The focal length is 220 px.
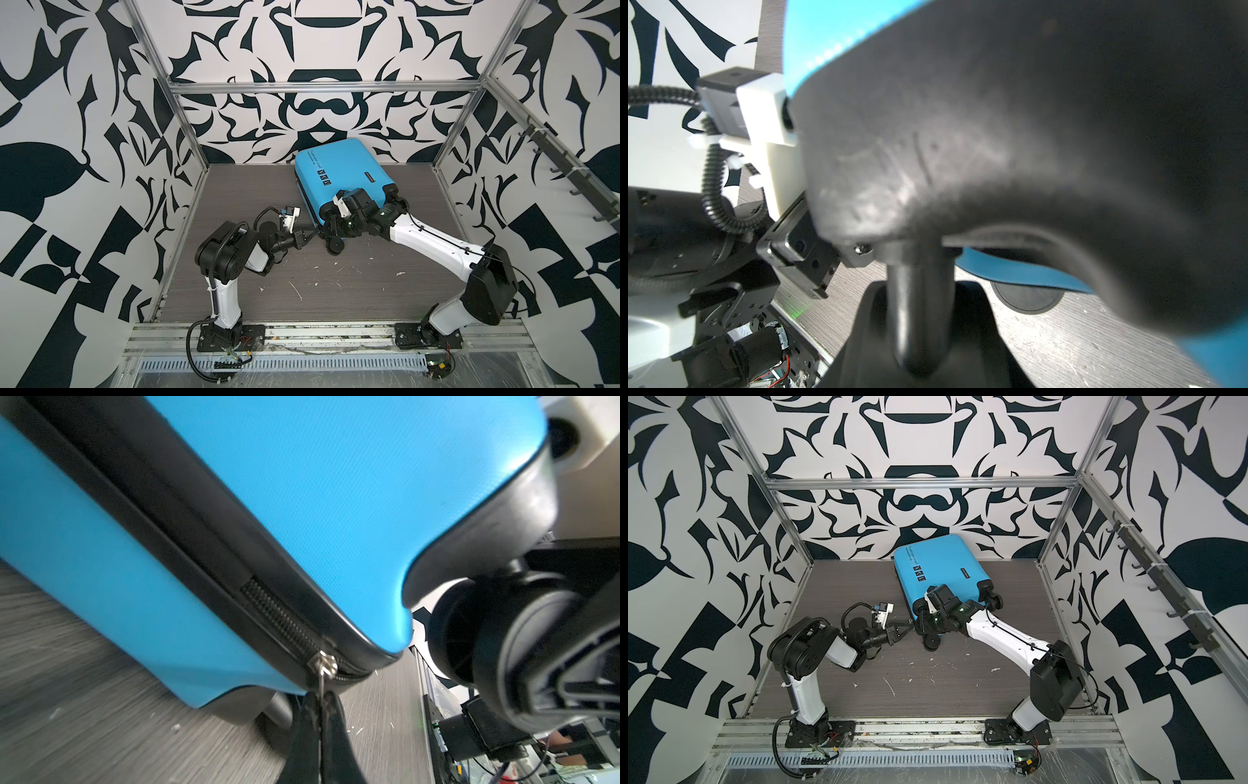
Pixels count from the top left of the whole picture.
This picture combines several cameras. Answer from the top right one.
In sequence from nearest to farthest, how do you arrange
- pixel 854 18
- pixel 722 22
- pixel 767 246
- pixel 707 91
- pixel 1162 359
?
1. pixel 854 18
2. pixel 707 91
3. pixel 767 246
4. pixel 1162 359
5. pixel 722 22

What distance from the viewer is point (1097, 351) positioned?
0.614 feet

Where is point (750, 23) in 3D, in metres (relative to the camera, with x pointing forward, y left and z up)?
(0.482, 0.390, 0.357)

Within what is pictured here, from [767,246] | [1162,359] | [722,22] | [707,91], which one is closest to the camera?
[707,91]

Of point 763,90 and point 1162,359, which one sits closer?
point 763,90

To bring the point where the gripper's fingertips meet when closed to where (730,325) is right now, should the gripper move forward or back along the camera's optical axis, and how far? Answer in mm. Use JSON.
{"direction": "forward", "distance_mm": 105}

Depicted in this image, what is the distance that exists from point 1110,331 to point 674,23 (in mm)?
773

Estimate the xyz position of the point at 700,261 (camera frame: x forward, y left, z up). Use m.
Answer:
(0.153, 0.160, -0.044)

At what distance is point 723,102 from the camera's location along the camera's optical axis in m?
0.105

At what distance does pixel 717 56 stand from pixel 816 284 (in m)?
0.575

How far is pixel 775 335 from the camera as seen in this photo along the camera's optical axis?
15.02 inches

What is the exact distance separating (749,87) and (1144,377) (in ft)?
1.065

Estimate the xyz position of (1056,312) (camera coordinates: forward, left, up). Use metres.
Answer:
(0.202, -0.121, -0.103)

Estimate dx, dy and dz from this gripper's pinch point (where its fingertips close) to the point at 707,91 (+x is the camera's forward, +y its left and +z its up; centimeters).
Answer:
(1.0, 10.4, 9.7)

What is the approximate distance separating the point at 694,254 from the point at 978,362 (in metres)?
0.195

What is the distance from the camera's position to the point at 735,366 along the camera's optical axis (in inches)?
11.97

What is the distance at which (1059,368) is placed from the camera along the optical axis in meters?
0.201

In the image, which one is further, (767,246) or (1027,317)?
(1027,317)

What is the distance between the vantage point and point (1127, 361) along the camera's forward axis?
178 millimetres

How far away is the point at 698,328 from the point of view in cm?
17.8

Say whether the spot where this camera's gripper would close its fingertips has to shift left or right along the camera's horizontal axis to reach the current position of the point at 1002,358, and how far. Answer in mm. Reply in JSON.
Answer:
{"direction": "right", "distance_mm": 21}

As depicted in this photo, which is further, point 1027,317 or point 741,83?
point 1027,317

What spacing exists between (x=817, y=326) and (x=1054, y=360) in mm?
358

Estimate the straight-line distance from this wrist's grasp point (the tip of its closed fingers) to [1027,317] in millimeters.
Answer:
168

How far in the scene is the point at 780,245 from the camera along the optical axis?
0.444 ft

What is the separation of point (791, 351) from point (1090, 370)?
449 millimetres

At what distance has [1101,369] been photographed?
18.6 centimetres
